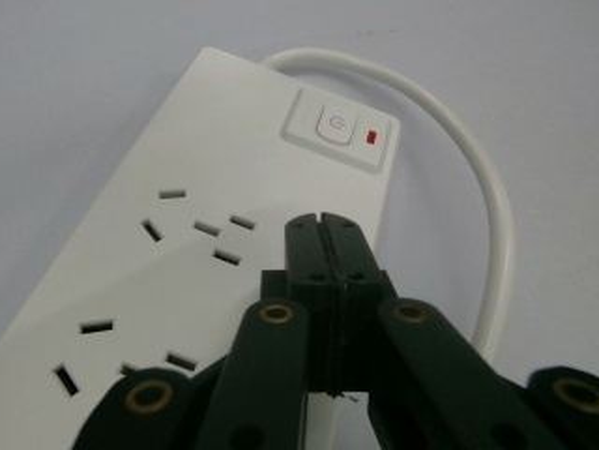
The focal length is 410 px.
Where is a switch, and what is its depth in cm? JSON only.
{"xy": [339, 117], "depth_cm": 15.1}
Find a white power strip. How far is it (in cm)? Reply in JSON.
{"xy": [259, 150], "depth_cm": 13.9}
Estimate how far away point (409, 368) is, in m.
0.060
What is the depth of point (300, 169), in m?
0.139
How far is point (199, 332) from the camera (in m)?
0.107
